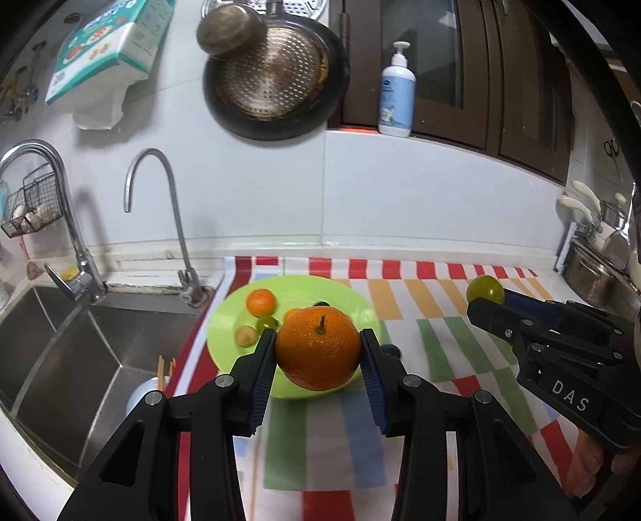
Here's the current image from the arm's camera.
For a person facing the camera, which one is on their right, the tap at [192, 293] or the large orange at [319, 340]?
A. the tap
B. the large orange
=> A
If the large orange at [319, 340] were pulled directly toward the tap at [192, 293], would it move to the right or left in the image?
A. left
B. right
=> A
